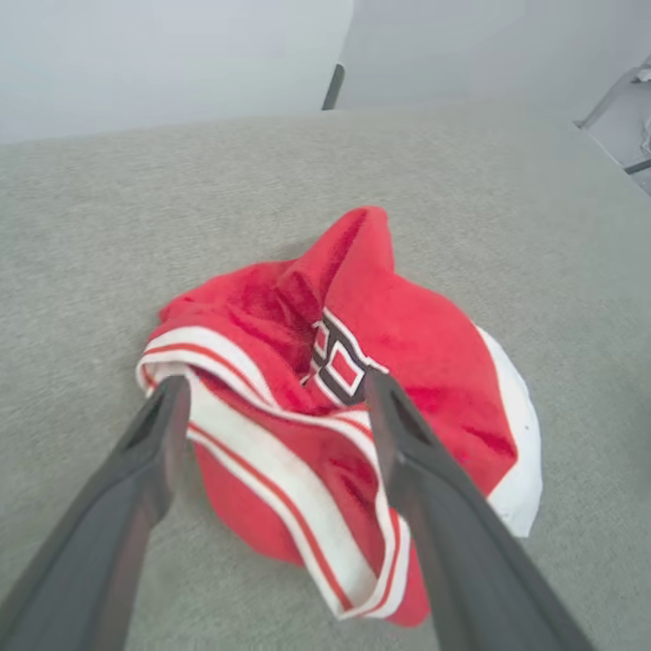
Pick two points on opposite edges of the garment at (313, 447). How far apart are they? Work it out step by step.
True size: about 14.1 cm
Edge pixels: (223, 522), (468, 319)
Size in the image = sqrt((468 - 223)^2 + (522 - 319)^2) = 318 px
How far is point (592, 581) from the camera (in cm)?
25.0
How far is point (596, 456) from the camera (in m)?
0.292
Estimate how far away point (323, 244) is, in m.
0.241
